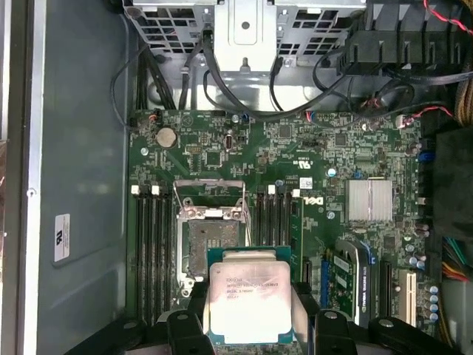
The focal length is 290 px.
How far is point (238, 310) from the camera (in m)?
0.152
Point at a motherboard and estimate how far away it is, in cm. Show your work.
Pixel: (219, 179)
Edges: (128, 216), (425, 224)
Apparent span = √((425 − 128)² + (224 − 216)²) = 297 px
Physical span ≈ 30.4 cm
Depth = focal length × physical span ÷ apparent span = 290 × 30.4 ÷ 297 = 29.7 cm
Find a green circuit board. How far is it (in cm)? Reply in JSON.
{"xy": [291, 154], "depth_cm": 30.4}
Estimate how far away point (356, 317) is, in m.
0.231
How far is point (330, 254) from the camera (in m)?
0.285
